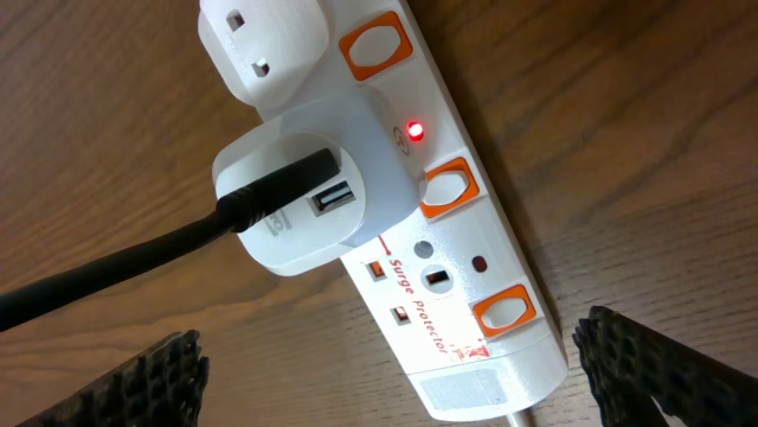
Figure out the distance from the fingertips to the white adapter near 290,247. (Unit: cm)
Distance is 4.8 cm.

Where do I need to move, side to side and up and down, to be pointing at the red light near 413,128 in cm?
About 1.3 cm to the right and 4.2 cm up.

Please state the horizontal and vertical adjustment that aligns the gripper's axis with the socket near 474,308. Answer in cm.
To line the gripper up with the socket near 474,308 in its own frame, it should move 3.8 cm to the right and 2.6 cm down.

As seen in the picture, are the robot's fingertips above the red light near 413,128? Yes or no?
No.

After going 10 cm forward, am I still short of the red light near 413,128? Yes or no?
no

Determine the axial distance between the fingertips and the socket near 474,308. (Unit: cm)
4.9 cm along the approach axis.

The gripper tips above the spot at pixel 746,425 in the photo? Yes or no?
Yes.

